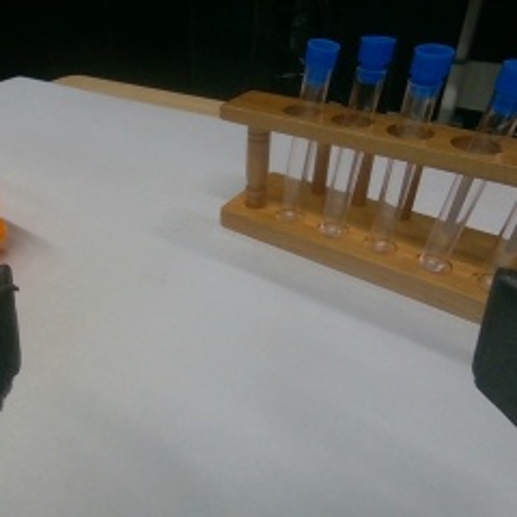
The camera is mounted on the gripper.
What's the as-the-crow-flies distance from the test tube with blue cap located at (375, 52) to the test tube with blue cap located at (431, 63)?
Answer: 32 mm
